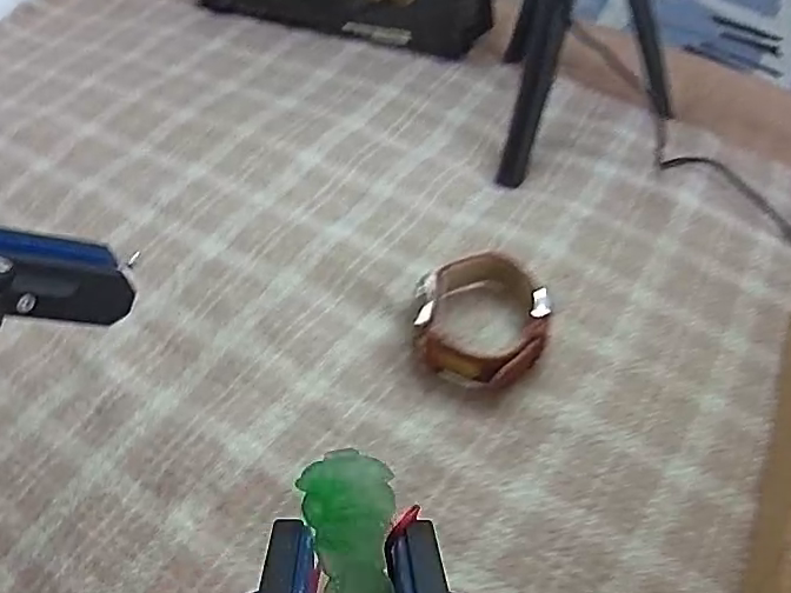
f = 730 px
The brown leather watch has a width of 5.4 cm.
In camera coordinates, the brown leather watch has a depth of 31.2 cm.
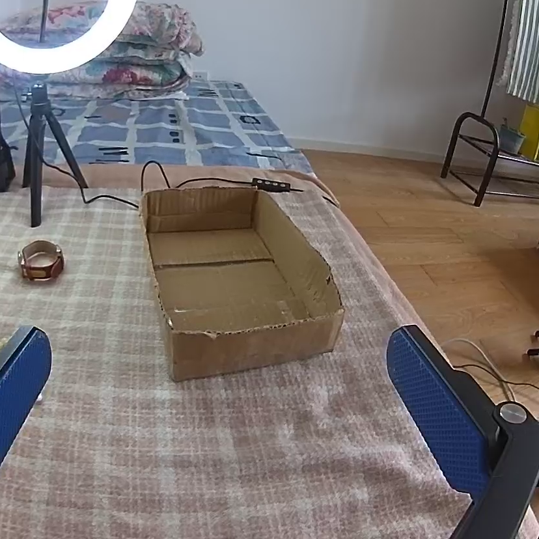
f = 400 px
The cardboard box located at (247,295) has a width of 18.8 cm.
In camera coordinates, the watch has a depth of 46.1 cm.
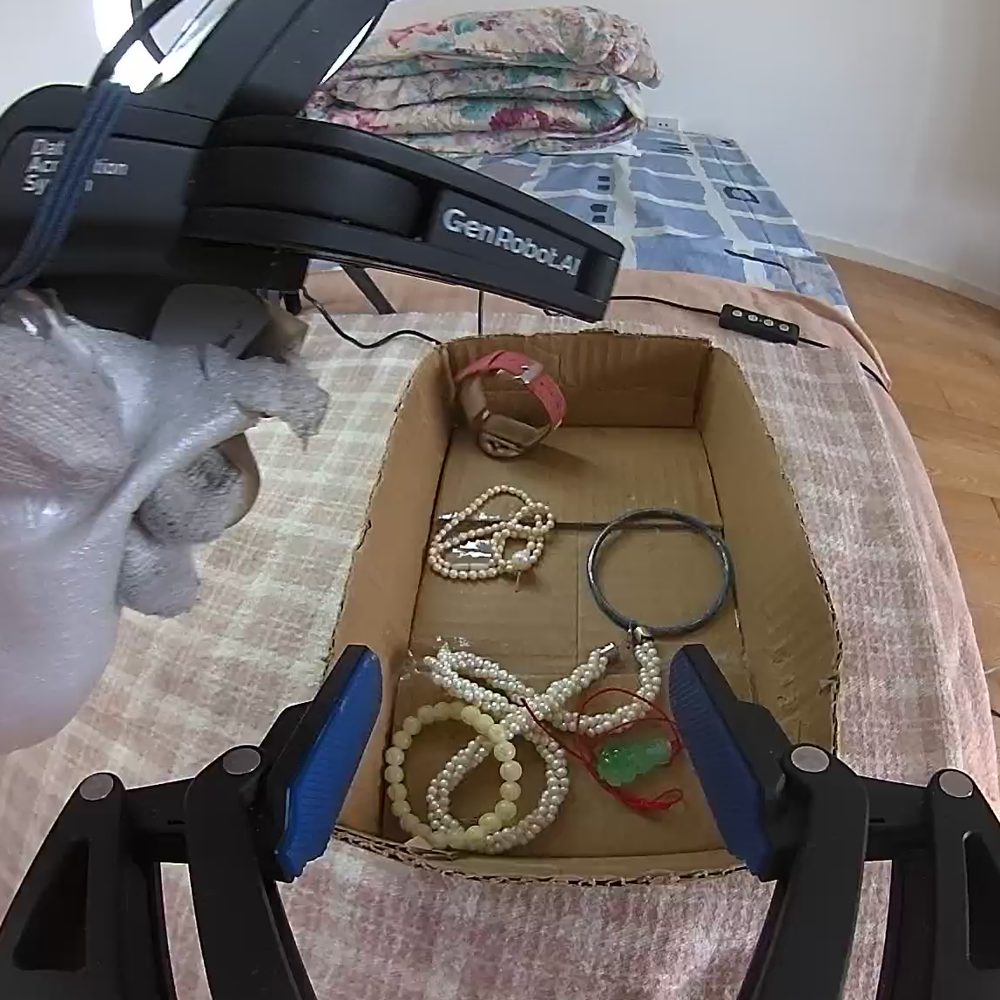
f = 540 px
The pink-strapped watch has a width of 5.7 cm.
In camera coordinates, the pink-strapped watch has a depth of 30.5 cm.
